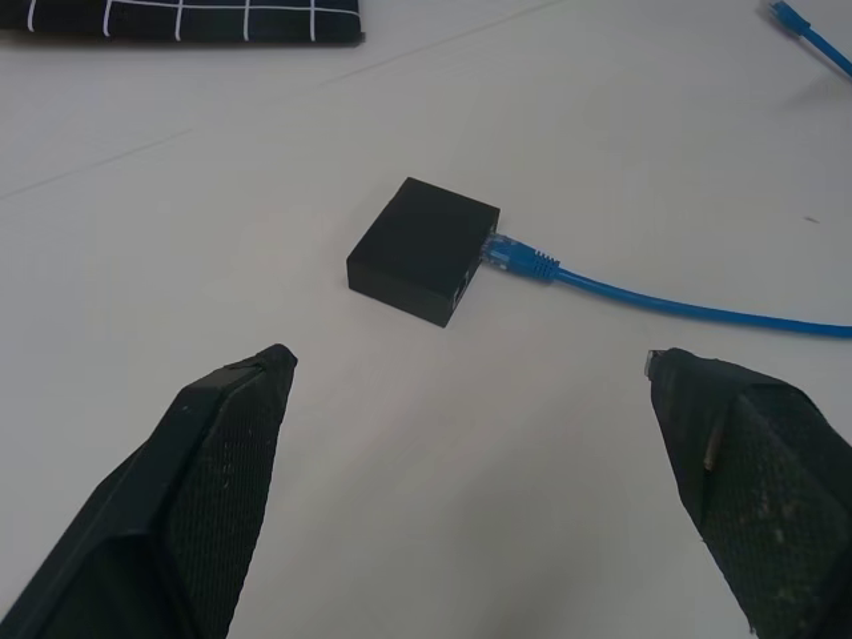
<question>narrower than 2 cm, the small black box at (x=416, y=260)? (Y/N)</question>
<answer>N</answer>
